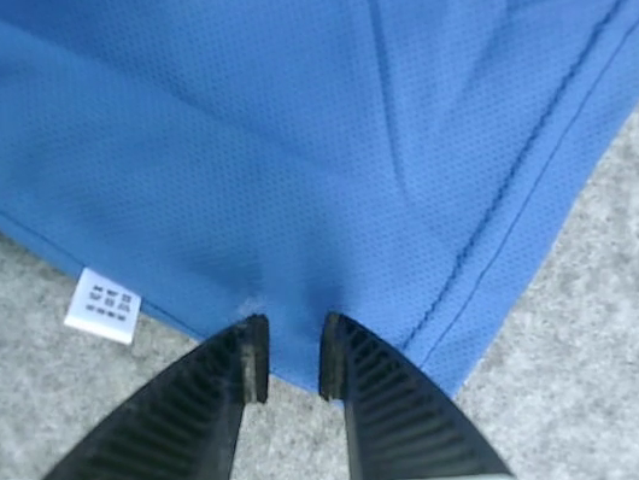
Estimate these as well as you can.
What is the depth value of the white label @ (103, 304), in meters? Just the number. 0.145
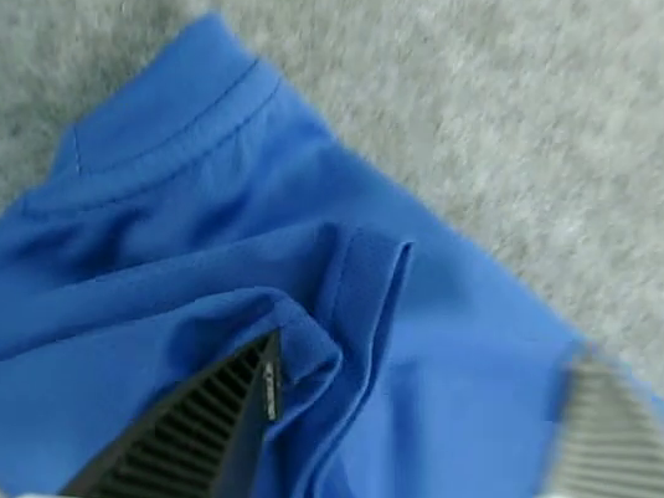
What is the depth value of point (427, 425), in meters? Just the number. 0.140
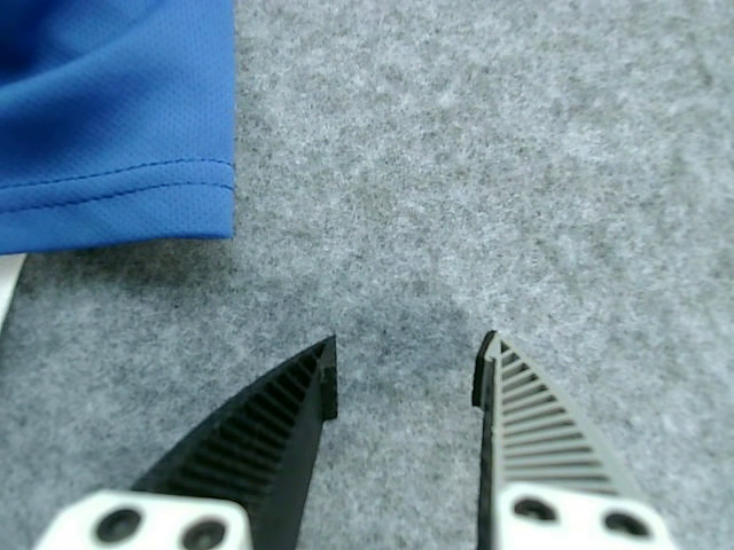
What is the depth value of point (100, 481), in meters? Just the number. 0.137
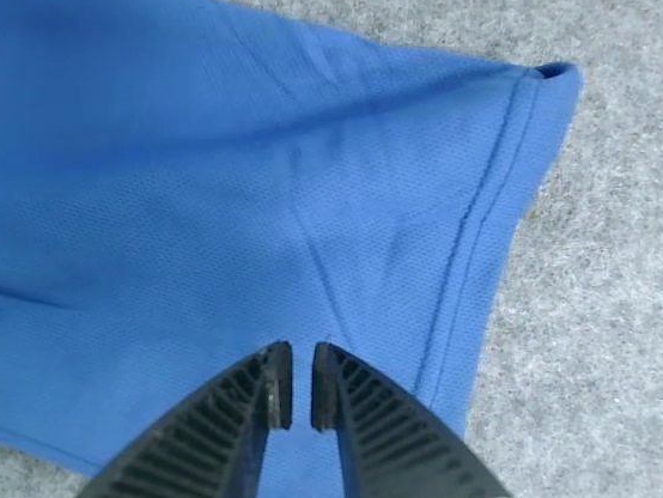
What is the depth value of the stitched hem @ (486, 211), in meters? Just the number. 0.181
